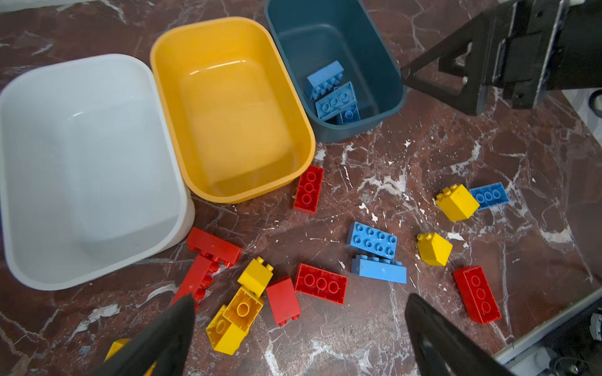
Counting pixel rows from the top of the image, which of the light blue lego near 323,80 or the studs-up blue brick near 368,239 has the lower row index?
the light blue lego
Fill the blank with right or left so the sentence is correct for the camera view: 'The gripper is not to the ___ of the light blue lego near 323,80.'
right
